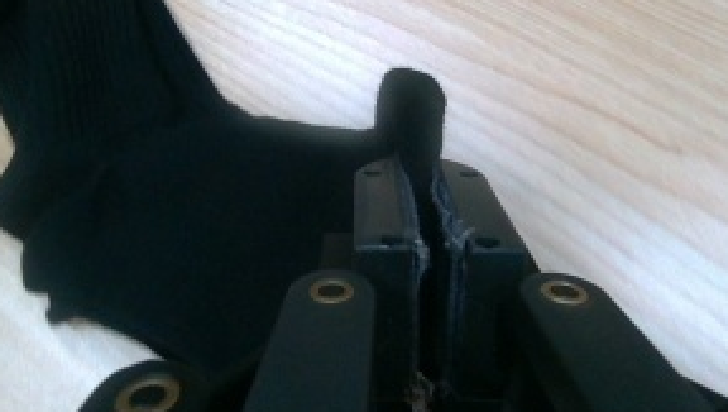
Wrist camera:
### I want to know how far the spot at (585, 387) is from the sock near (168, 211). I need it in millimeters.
157

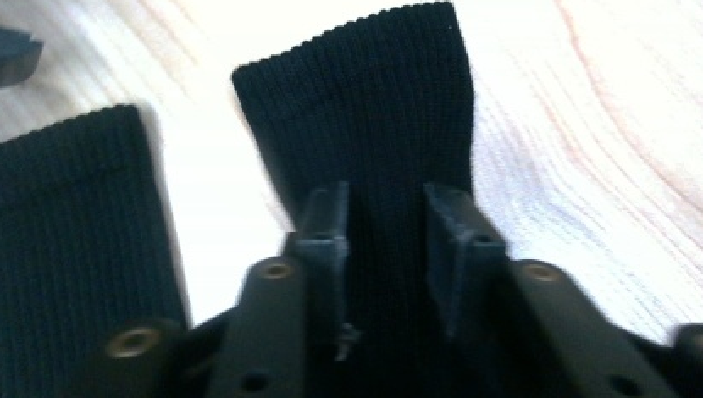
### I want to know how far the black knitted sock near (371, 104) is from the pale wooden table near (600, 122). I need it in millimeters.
78

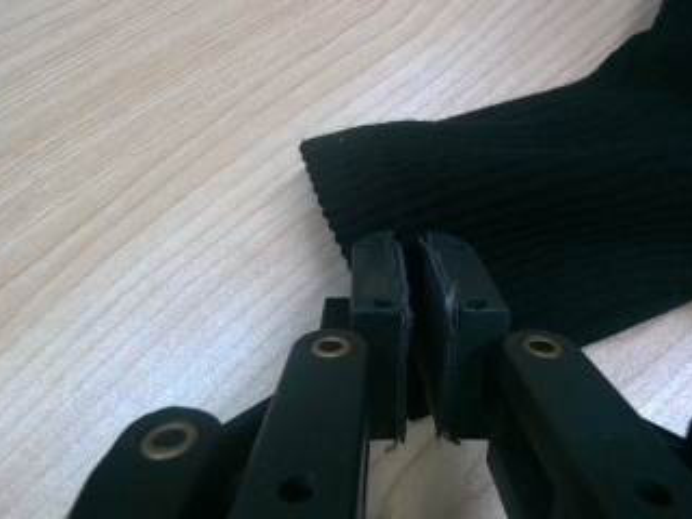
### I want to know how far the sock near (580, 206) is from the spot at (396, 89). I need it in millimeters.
71

